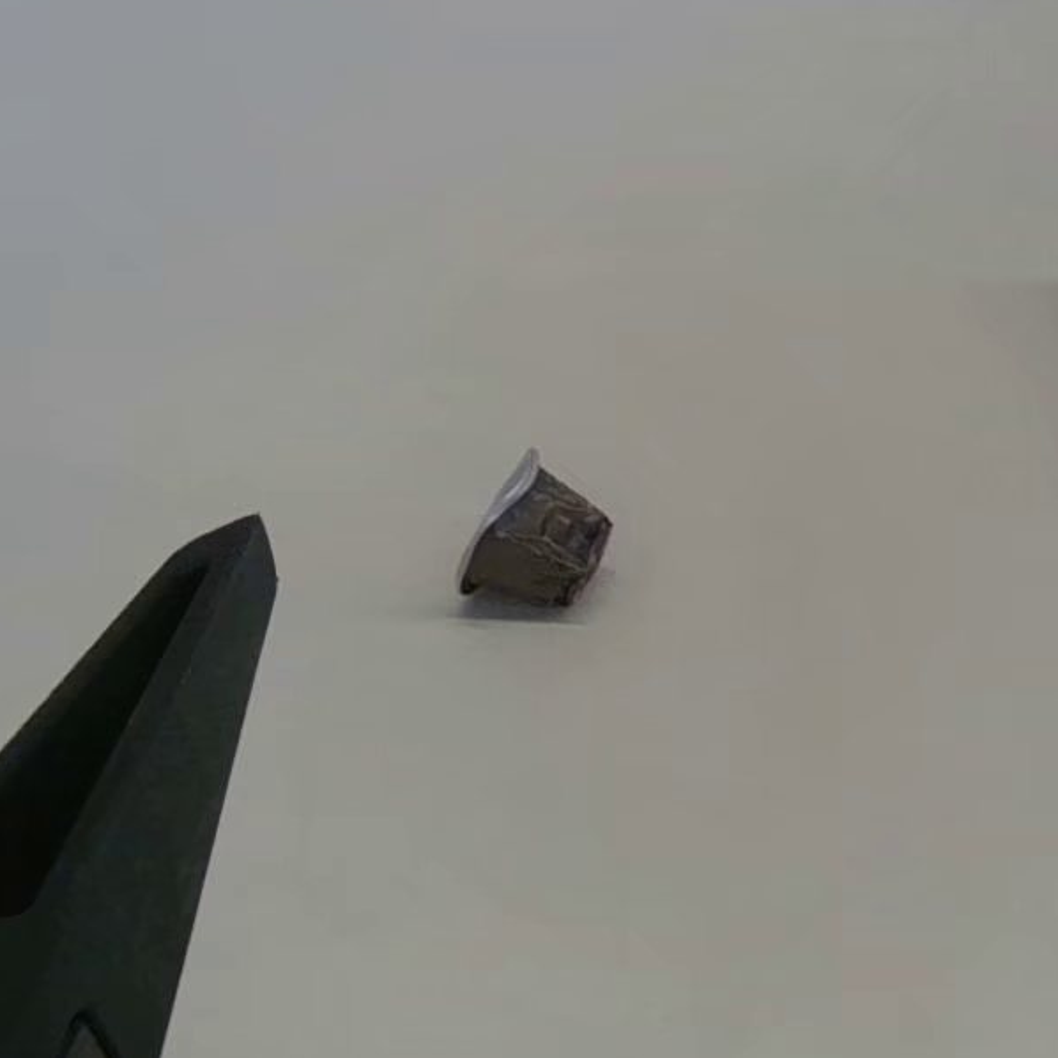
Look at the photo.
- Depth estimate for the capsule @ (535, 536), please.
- Depth: 25.2 cm.
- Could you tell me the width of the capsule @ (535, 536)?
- About 2.8 cm across.
